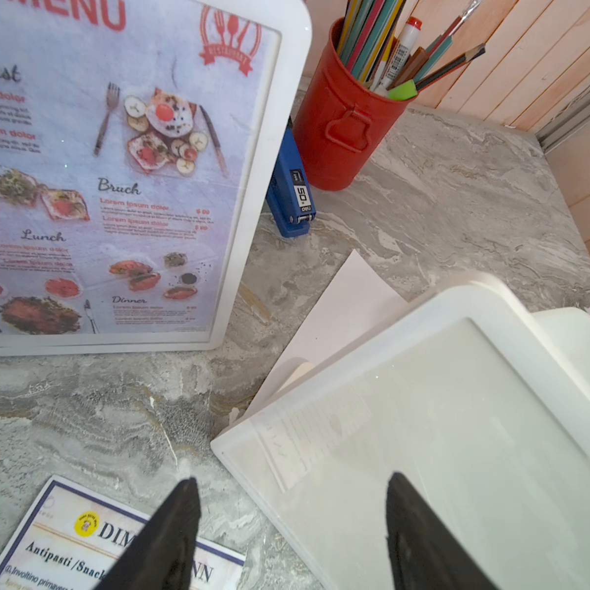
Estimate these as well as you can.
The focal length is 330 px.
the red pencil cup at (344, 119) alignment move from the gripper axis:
0.046 metres right and 0.090 metres up
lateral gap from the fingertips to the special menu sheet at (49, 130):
0.089 metres left
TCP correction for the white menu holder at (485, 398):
0.056 metres right and 0.021 metres up
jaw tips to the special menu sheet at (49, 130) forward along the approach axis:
0.073 metres
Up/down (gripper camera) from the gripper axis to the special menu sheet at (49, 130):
up
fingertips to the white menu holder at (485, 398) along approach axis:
0.012 metres
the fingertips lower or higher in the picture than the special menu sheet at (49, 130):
lower
